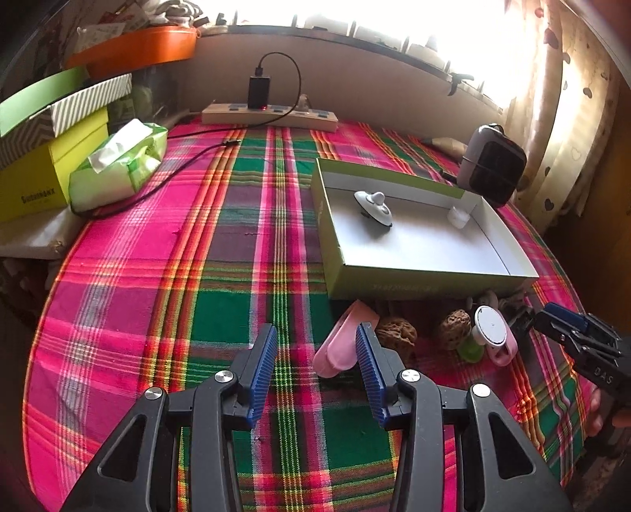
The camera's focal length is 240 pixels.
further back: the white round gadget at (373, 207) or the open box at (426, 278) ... white round gadget
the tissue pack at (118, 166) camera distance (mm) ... 164
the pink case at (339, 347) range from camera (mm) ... 115
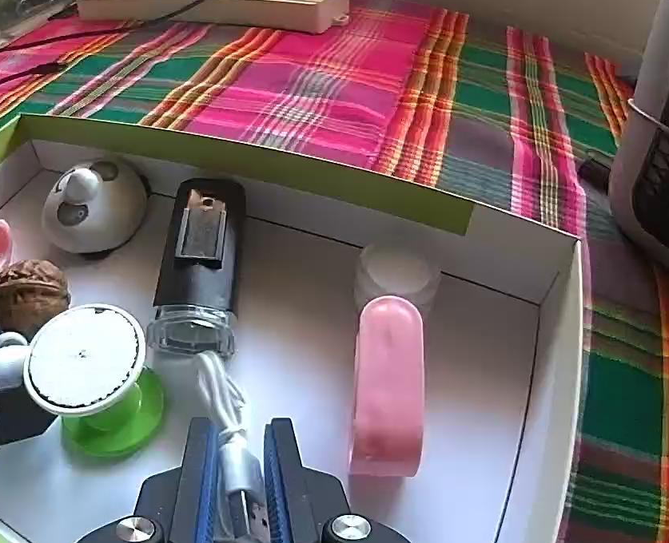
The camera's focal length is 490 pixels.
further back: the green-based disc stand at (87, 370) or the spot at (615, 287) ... spot at (615, 287)
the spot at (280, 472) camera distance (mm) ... 94
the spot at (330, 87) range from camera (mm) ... 279
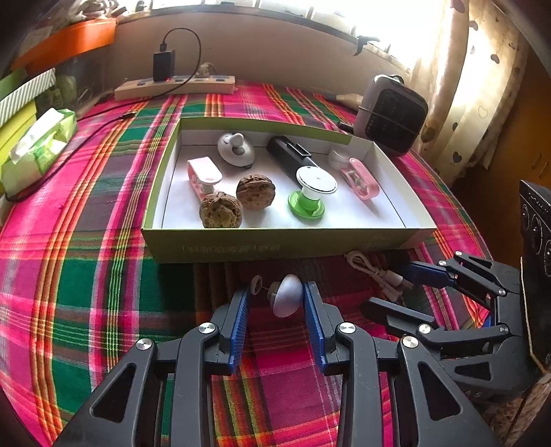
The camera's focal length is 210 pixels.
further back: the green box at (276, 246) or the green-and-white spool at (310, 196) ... green-and-white spool
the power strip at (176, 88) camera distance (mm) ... 298
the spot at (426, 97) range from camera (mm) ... 392
